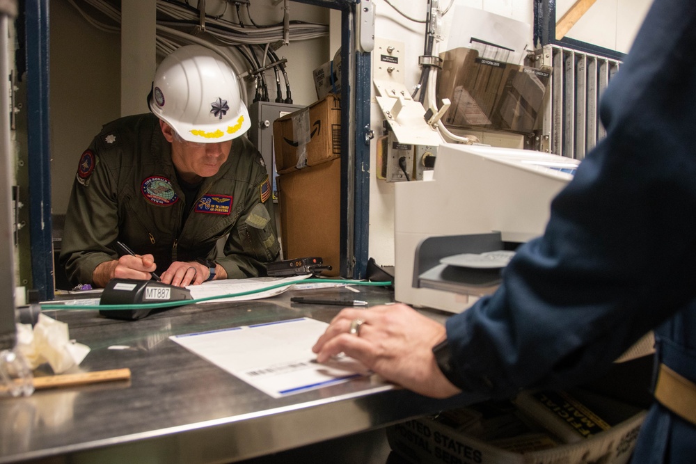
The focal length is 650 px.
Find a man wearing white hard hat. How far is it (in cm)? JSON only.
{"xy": [173, 185], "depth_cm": 176.3}
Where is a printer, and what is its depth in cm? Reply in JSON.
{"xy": [469, 220], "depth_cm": 104.7}
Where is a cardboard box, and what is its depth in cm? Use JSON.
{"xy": [311, 213], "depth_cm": 172.3}
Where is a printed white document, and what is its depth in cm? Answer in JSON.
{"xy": [274, 355], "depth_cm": 88.8}
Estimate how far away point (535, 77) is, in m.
1.75
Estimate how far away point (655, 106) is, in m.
0.67
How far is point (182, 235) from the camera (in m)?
1.82
